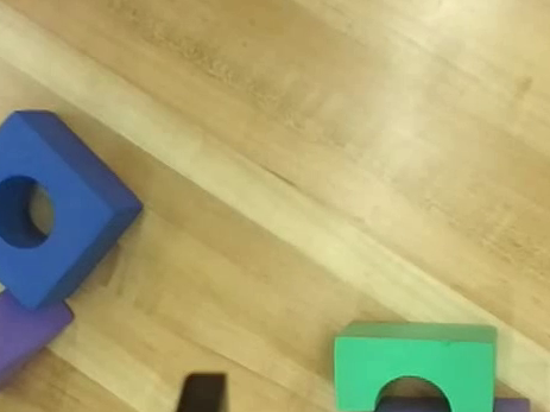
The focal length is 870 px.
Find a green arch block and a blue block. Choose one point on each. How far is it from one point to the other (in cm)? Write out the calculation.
Green arch block: at (384, 350), depth ~ 42.4 cm
Blue block: at (36, 154), depth ~ 44.7 cm
Gap across the image ~ 20.3 cm
Depth gap = 44.7 - 42.4 = 2.3 cm
Straight-line distance = sqrt(gap across the image**2 + depth gap**2) = sqrt(20.3**2 + 2.3**2) = 20.4 cm
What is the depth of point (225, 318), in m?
0.482
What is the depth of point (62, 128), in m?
0.472
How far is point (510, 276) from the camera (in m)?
0.436
